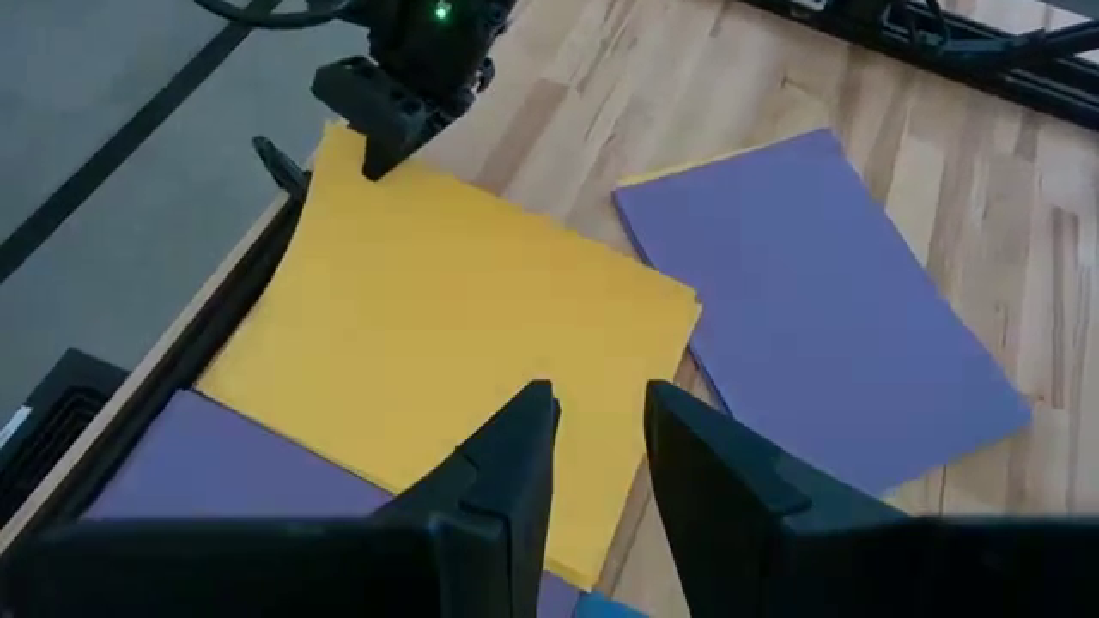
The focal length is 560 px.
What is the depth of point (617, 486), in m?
0.394
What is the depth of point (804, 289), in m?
0.475
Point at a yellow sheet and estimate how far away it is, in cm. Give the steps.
Location: (440, 299)
Endpoints: (393, 490), (530, 215)
Apparent size = sqrt((530 - 393)^2 + (490 - 215)^2) = 307 px
Physical size ≈ 24.5 cm
Distance = focal length * physical size / apparent size = 560 * 24.5 / 307 = 44.7 cm
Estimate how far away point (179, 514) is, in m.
0.361
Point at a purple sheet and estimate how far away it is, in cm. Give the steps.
Location: (845, 363)
Endpoints: (704, 166), (923, 472)
Apparent size = sqrt((923 - 704)^2 + (472 - 166)^2) = 376 px
Physical size ≈ 31.1 cm
Distance = focal length * physical size / apparent size = 560 * 31.1 / 376 = 46.3 cm
